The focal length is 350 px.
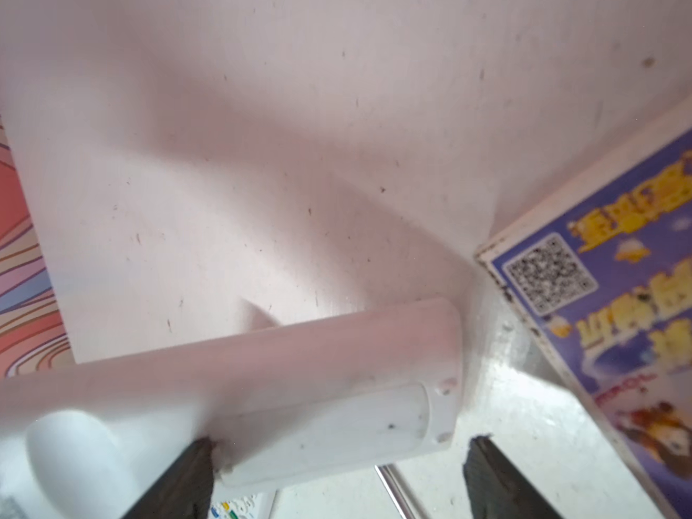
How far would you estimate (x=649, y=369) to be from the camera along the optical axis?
0.074 meters

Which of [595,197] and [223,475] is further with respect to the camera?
[223,475]

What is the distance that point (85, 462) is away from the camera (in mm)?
89

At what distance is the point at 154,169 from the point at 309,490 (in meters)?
0.200

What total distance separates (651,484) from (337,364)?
0.245ft

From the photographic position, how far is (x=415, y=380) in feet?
0.321

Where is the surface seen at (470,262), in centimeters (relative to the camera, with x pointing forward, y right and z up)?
(11.0, 3.8, -0.1)

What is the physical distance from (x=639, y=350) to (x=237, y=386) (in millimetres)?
91

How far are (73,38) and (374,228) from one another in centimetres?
25.3

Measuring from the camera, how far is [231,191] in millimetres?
172

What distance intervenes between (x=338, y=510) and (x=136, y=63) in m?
0.255

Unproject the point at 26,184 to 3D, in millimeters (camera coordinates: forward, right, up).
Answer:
(405, -373, 82)

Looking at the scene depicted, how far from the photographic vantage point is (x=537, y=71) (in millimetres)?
86

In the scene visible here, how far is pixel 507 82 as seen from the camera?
9.0 centimetres

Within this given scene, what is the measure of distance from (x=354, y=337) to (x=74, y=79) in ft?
0.930

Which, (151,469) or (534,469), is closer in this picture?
(151,469)

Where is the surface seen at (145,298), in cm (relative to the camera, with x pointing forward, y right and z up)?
(27.5, -15.7, -2.9)

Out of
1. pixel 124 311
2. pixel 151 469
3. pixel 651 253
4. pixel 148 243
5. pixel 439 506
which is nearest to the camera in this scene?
pixel 651 253

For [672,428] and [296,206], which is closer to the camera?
[672,428]

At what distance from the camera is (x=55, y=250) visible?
0.403 meters

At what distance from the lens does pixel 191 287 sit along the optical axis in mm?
223

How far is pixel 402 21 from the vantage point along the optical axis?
0.101 meters

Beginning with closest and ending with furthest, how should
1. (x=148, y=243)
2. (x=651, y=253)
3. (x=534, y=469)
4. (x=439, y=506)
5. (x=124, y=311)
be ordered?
(x=651, y=253)
(x=534, y=469)
(x=439, y=506)
(x=148, y=243)
(x=124, y=311)
